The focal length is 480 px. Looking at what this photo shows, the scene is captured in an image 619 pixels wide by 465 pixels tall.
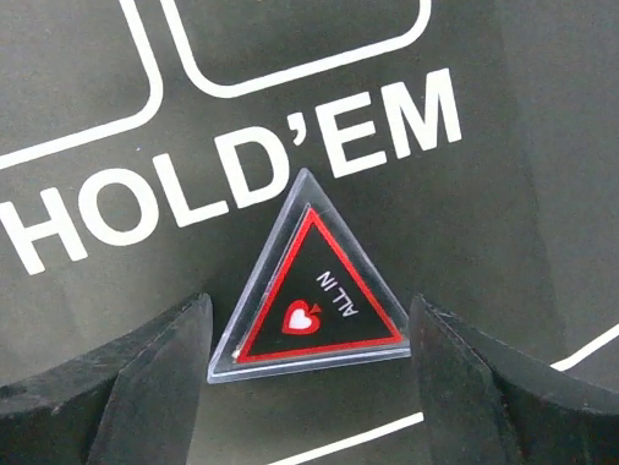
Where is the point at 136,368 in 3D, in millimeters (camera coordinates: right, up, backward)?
(-32, -25, -88)

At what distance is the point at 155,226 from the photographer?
143mm

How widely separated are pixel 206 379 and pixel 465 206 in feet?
0.33

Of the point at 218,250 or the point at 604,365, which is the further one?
the point at 604,365

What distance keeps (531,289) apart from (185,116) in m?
0.13

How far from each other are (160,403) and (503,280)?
117mm

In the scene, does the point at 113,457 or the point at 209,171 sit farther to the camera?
the point at 209,171

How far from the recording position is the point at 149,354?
0.313 ft

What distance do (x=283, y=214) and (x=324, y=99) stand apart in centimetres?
3.6

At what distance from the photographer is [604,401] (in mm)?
67

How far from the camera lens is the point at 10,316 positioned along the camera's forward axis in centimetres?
14.4

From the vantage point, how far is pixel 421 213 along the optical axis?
153mm

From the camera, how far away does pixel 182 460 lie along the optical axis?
0.12 meters

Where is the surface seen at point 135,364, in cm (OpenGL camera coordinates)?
(-3.2, -2.5, -8.9)

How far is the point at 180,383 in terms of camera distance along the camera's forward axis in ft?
0.38

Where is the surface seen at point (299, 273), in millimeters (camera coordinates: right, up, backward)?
(-3, -13, -151)

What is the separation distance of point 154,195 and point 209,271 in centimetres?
2.8

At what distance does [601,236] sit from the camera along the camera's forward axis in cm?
16.4

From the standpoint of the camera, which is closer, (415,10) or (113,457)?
(113,457)

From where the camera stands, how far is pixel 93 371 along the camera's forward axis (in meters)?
0.09

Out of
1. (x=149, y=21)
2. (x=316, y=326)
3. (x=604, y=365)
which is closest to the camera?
(x=149, y=21)

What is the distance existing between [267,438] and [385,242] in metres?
0.08

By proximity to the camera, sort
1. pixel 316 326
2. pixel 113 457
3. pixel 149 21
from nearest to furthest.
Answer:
pixel 113 457, pixel 149 21, pixel 316 326
